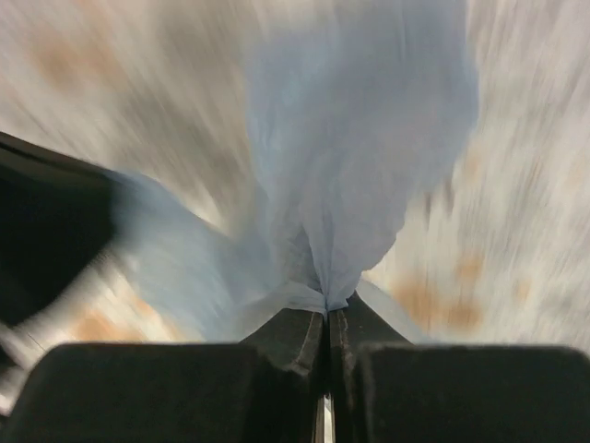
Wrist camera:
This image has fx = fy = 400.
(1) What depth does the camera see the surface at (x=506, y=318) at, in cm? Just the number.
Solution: 30.7
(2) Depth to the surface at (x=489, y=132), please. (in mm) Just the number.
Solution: 294
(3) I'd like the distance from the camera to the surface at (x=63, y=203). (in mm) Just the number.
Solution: 159
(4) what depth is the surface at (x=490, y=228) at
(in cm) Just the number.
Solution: 30.2
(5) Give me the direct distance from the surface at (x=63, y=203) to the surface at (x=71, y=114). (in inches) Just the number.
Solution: 9.5
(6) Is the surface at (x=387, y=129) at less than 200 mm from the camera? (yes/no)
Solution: No.
